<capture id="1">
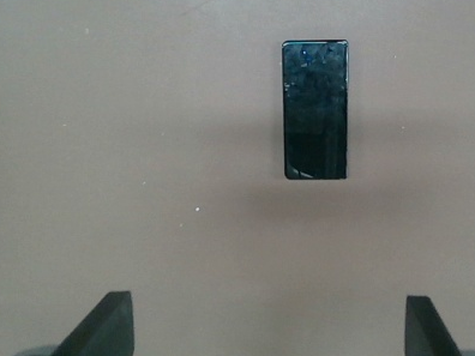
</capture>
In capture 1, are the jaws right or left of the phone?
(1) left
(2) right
1
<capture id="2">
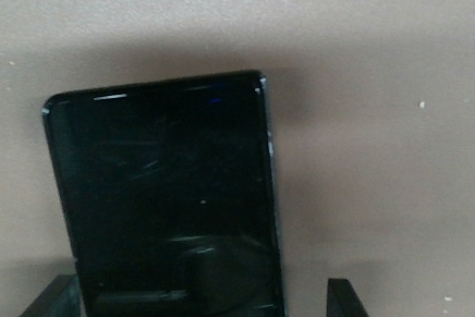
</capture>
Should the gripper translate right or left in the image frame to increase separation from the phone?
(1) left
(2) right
2
